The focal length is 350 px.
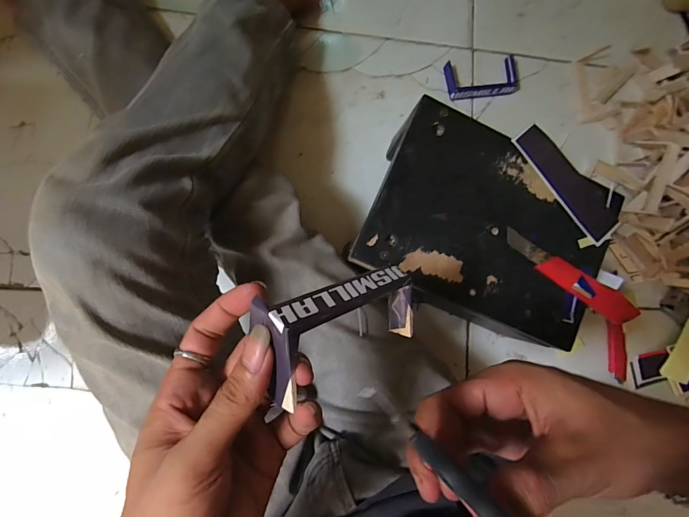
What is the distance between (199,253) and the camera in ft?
1.04

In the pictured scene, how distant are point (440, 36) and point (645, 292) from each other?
52.3 centimetres

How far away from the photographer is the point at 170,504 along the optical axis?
15.2cm

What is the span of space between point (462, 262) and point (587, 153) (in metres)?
0.32

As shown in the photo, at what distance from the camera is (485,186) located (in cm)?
40.4

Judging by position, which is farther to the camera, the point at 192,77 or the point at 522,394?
the point at 192,77

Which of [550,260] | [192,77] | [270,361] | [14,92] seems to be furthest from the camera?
[14,92]

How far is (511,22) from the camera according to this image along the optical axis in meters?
0.57

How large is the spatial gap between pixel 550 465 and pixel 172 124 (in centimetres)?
35.9

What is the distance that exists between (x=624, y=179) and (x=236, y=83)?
22.72 inches

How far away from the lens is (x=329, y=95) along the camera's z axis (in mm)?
525

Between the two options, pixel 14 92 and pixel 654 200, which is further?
pixel 654 200

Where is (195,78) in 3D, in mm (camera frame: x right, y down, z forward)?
(-149, -180, 354)

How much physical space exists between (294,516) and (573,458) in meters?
0.25

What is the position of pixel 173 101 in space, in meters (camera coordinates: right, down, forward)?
(-0.161, -0.148, 0.333)

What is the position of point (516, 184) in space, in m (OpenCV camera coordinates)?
(0.200, -0.086, 0.413)

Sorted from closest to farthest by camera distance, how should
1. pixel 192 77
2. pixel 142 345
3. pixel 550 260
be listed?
pixel 142 345 < pixel 192 77 < pixel 550 260

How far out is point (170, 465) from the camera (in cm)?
15.7

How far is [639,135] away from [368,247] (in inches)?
18.94

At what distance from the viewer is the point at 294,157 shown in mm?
508

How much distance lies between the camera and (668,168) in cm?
52.1

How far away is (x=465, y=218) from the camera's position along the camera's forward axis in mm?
402

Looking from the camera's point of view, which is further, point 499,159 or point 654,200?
point 654,200
